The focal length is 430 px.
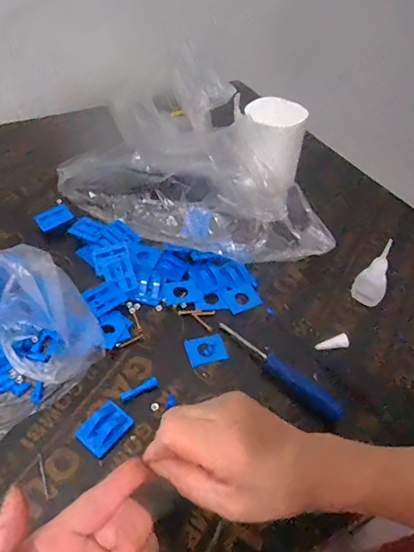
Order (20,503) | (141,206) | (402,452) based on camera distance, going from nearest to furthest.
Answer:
(20,503)
(402,452)
(141,206)

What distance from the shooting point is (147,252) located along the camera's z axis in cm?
55.0

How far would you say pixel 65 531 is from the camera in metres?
0.25

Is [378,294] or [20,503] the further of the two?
[378,294]

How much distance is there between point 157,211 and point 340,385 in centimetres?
33.2

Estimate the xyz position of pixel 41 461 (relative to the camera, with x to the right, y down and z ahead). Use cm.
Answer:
(-14.4, 16.1, 37.6)

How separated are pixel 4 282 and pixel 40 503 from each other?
8.68 inches

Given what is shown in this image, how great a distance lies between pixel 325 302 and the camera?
0.52 m

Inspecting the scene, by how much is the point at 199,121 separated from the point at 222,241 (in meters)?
0.24

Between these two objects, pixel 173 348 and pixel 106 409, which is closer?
pixel 106 409

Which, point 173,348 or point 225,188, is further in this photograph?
point 225,188

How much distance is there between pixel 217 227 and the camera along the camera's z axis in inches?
23.23

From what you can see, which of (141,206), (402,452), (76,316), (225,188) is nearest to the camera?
(402,452)

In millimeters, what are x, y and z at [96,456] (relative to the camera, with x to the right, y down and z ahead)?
(-97, 159, 381)

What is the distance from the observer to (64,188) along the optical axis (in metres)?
0.63

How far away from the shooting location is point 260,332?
1.617 ft

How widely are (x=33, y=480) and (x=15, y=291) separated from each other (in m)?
0.19

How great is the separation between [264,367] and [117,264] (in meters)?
0.21

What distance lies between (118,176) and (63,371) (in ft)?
1.05

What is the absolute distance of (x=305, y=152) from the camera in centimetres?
82.8

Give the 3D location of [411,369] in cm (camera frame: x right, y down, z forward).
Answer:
(22.3, 10.2, 47.2)

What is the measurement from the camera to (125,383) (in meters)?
0.43

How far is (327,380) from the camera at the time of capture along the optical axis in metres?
0.45
